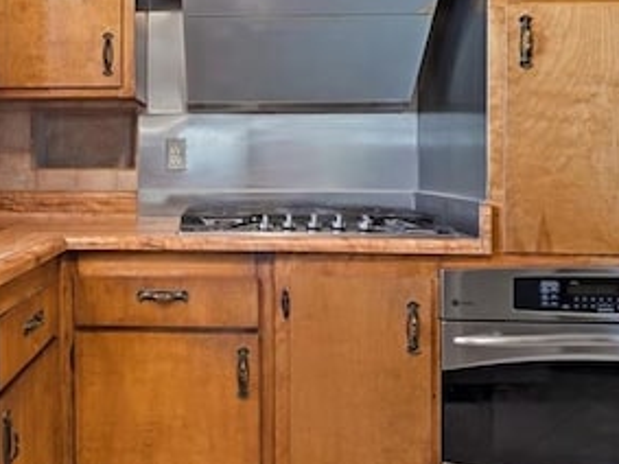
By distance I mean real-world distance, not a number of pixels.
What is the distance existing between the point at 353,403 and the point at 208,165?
101 centimetres

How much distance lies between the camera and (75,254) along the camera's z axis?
1.81m

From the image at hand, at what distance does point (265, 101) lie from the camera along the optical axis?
97.4 inches

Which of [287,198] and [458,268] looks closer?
[458,268]

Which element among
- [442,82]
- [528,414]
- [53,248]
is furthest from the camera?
[442,82]

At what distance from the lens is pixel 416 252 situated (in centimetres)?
187

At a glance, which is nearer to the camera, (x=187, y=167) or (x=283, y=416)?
(x=283, y=416)

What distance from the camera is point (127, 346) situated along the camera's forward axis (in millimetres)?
1850

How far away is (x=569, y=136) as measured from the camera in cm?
189

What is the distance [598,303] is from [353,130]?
0.99 m

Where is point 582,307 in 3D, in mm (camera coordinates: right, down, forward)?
(658, 181, 1925)

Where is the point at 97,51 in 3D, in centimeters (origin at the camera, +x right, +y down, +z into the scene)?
(-66, -57, 215)

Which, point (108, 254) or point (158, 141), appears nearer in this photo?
point (108, 254)

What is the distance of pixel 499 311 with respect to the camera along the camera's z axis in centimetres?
190

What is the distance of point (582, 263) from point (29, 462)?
1.40m

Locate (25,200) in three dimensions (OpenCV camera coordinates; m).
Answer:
(-1.00, -0.11, 2.40)

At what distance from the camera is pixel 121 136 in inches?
97.0

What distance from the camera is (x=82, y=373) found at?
184cm

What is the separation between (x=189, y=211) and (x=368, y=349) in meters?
0.83

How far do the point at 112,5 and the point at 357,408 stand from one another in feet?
4.53

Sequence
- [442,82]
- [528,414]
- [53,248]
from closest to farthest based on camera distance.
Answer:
[53,248]
[528,414]
[442,82]

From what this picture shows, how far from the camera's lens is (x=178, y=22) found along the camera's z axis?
245cm

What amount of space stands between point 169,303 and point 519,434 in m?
0.94
